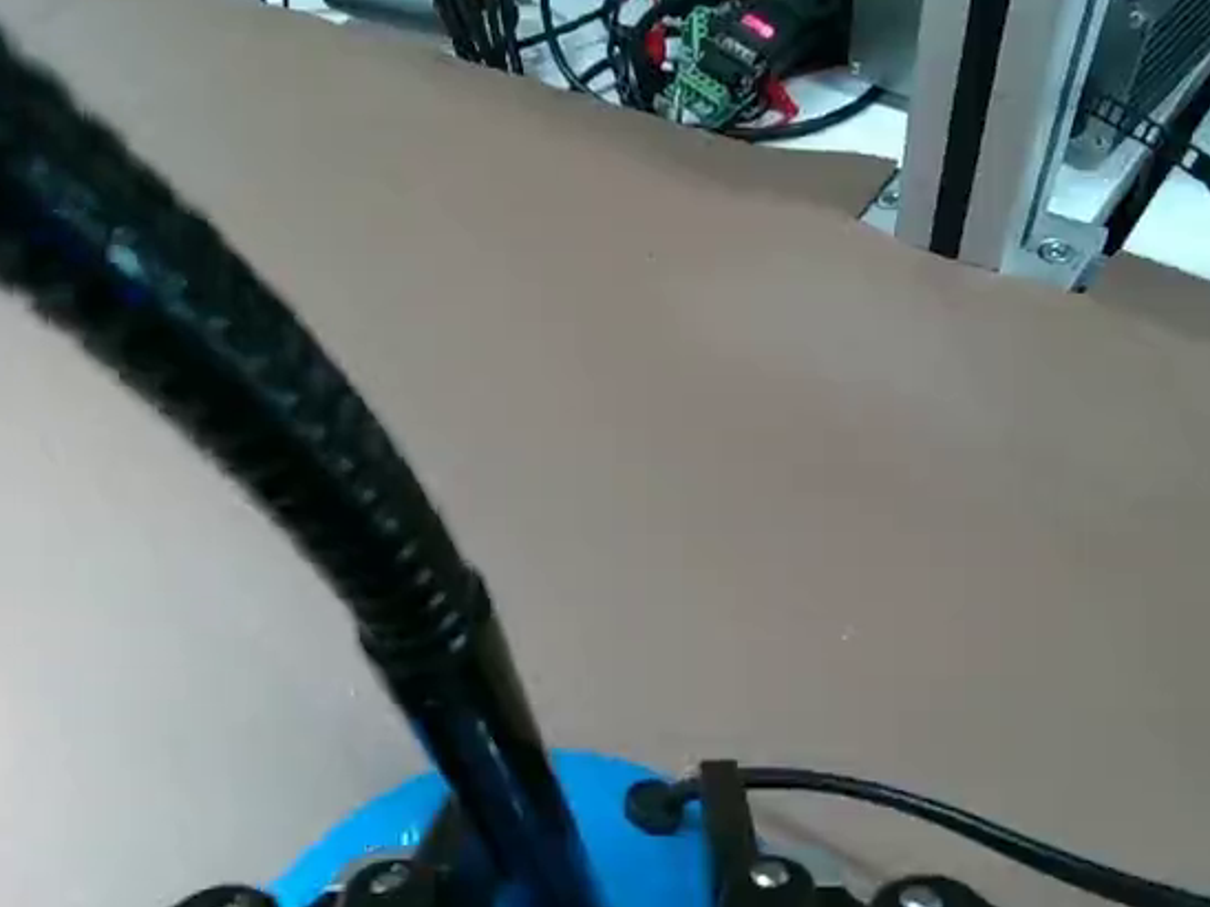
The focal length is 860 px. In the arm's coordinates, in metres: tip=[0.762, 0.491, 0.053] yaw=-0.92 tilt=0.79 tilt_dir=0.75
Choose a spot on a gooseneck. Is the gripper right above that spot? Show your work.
Gooseneck: at (277, 471)
Going straight down, the gripper lands at: (609, 803)
Gap right in the picture ≈ -0.002 m
Gap up in the picture ≈ -0.020 m, after correcting for the viewing angle (in raw pixels, the point is above the landing spot)
Picture right, in the arm's axes = (cos(yaw), sin(yaw)) = (cos(-0.92), sin(-0.92)) = (0.606, -0.796)
Picture up, in the arm's axes = (-sin(yaw), cos(yaw)) = (0.796, 0.606)
Move = gap right · picture right + gap up · picture up = -0.002 · (0.606, -0.796) + (-0.020) · (0.796, 0.606) = (-0.017, -0.011) m
Goal = tip + move = (0.762, 0.491) + (-0.017, -0.011) = (0.745, 0.480) m
Length of the move = √((-0.017)² + (-0.011)²) = 0.02025 m
Lined up (within 0.02 m)? 0.02025 ≥ 0.02, so no
